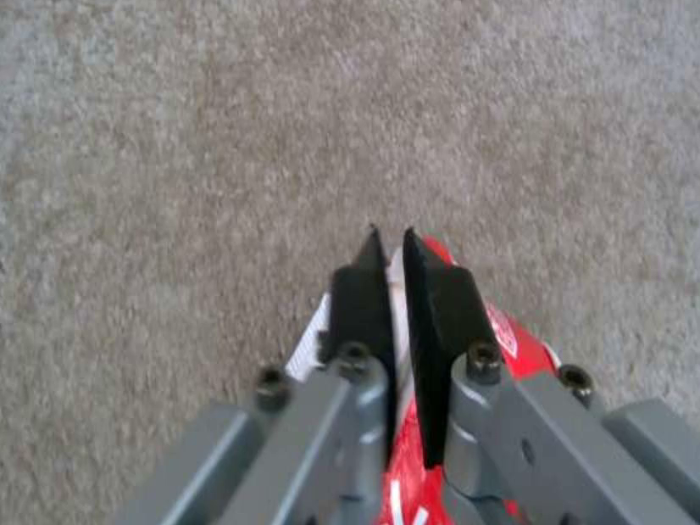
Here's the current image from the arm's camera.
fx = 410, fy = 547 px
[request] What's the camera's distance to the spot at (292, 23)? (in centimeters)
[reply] 22.0 centimeters
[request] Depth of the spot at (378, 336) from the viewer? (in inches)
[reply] 4.1 inches
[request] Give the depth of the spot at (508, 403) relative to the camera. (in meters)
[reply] 0.083 meters
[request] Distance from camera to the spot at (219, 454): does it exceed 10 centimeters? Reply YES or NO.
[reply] NO
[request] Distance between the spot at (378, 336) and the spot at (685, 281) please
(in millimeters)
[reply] 217 millimeters
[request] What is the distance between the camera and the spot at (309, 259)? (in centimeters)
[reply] 18.9 centimeters
